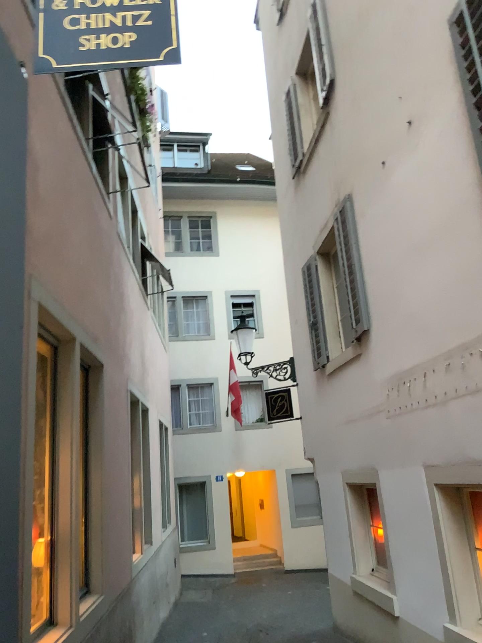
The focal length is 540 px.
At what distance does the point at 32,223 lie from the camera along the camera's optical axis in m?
3.36

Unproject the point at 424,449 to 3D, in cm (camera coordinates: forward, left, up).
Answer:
(433, -149, -109)

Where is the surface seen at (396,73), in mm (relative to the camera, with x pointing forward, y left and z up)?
(4660, -1361, 2099)

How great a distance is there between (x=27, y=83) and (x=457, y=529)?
444cm

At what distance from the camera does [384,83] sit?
4.96 metres

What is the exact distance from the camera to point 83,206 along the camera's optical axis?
4918mm

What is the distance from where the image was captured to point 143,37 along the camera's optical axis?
2.64m

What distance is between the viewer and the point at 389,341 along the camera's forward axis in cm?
494

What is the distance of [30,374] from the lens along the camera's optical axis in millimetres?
2781

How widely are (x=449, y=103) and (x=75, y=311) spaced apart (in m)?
3.21

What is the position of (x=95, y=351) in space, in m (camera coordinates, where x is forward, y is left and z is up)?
(4.87, 1.31, -0.34)

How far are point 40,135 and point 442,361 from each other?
10.7 feet

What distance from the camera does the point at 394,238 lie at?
477 cm

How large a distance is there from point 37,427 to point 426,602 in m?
3.39

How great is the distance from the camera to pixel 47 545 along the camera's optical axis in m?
3.82

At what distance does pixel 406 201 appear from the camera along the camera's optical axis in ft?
14.7
